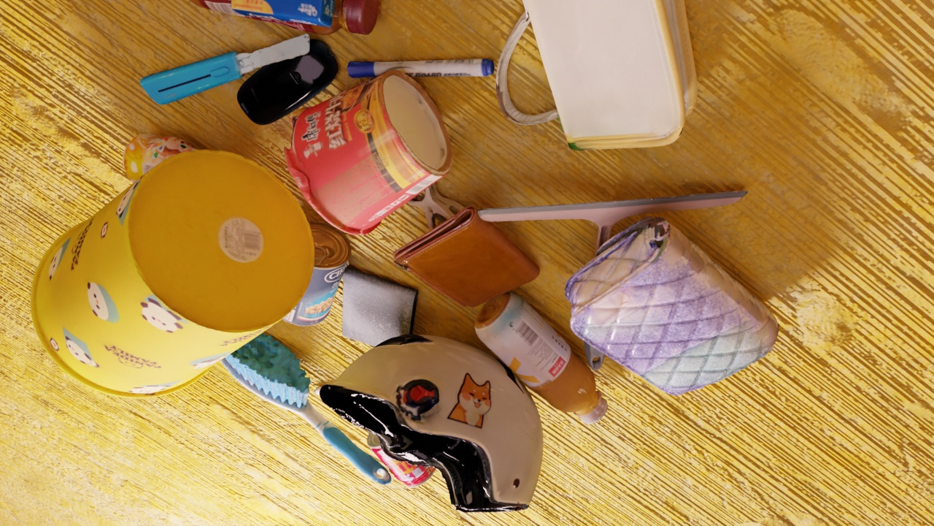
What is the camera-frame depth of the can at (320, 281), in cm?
80.3
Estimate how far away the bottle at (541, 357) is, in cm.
77.8
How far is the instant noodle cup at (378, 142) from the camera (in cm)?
63.9
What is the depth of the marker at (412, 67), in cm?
63.7
